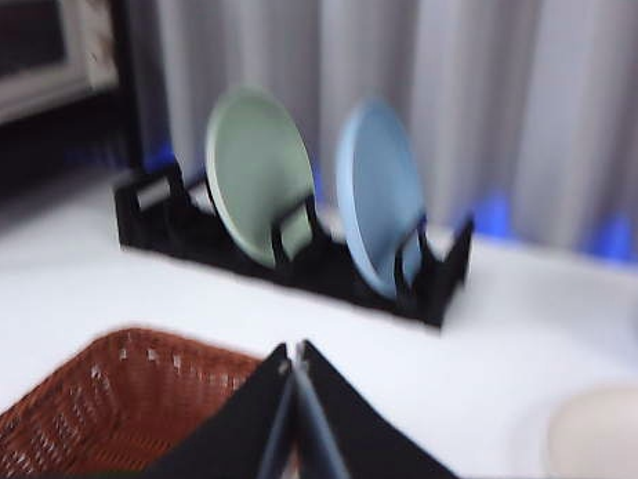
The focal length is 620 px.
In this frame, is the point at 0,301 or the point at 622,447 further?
the point at 0,301

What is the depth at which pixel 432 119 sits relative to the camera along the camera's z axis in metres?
0.82

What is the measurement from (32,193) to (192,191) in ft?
0.90

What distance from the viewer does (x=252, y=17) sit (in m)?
0.85

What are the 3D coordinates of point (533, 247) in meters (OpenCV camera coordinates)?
(0.279, 0.011, 0.823)

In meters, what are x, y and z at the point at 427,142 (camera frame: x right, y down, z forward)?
(0.145, -0.130, 0.839)

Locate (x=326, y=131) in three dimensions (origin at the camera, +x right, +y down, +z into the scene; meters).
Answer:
(0.011, -0.152, 0.877)

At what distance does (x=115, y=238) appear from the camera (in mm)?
791

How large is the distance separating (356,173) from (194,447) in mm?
539

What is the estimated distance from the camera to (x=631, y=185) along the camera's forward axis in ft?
2.60

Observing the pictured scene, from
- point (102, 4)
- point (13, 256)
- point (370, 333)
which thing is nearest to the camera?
point (370, 333)

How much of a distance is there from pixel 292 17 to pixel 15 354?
56.6 cm

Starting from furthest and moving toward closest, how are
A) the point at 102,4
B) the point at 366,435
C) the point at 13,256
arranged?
1. the point at 102,4
2. the point at 13,256
3. the point at 366,435

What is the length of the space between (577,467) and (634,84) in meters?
0.47

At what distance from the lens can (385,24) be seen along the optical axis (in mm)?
824

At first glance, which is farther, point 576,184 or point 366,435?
point 576,184

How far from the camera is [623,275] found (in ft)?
2.50

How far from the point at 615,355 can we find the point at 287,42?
0.58 metres

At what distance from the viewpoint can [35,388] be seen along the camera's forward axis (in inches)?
16.76

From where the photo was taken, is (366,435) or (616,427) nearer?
(366,435)

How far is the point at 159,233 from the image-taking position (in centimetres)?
75.8

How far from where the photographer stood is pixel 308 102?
0.90 m

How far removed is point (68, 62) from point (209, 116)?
0.21 metres
